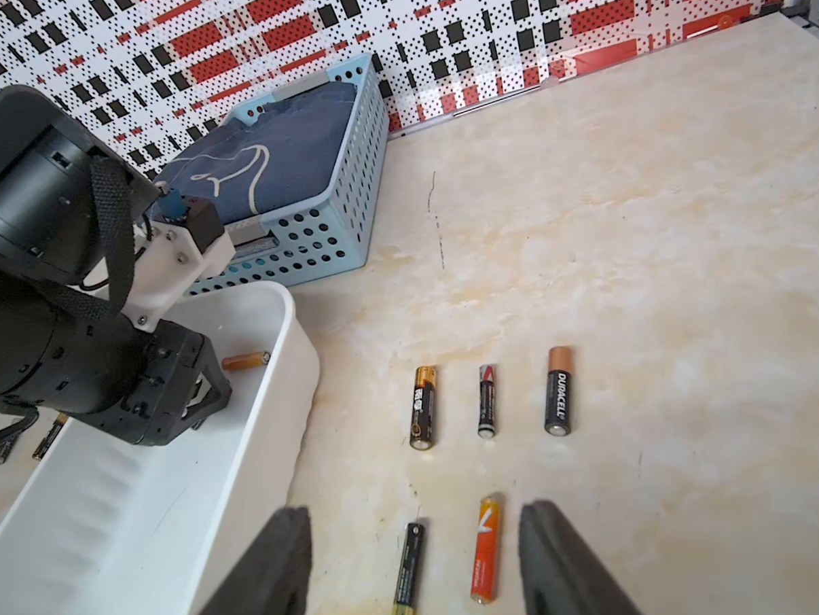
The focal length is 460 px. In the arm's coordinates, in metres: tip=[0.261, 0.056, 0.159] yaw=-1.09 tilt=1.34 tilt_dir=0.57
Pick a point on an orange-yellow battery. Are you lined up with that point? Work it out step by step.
Orange-yellow battery: at (488, 520)
Going straight down, the gripper lands: below the picture
Error right in the picture ≈ -0.010 m
Error up in the picture ≈ 0.064 m
Picture right, in the arm's axes = (cos(yaw), sin(yaw)) = (cos(-1.09), sin(-1.09)) = (0.462, -0.887)
Picture up, in the arm's axes = (-sin(yaw), cos(yaw)) = (0.887, 0.462)
Move = error right × picture right + error up × picture up = -0.010 × (0.462, -0.887) + 0.064 × (0.887, 0.462) = (0.052, 0.038) m
Target = tip + move = (0.261, 0.056) + (0.052, 0.038) = (0.313, 0.094) m
Length of the move = √(0.052² + 0.038²) = 0.064 m
Lined up (within 0.02 m)? 0.064 ≥ 0.02, so no
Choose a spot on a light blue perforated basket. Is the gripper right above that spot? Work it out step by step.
Light blue perforated basket: at (312, 242)
Going straight down, the gripper lands: below the picture
Error right in the picture ≈ -0.130 m
Error up in the picture ≈ 0.283 m
Picture right, in the arm's axes = (cos(yaw), sin(yaw)) = (cos(-1.09), sin(-1.09)) = (0.462, -0.887)
Picture up, in the arm's axes = (-sin(yaw), cos(yaw)) = (0.887, 0.462)
Move = error right × picture right + error up × picture up = -0.130 × (0.462, -0.887) + 0.283 × (0.887, 0.462) = (0.191, 0.246) m
Target = tip + move = (0.261, 0.056) + (0.191, 0.246) = (0.452, 0.302) m
Length of the move = √(0.191² + 0.246²) = 0.311 m
Lined up (within 0.02 m)? 0.311 ≥ 0.02, so no
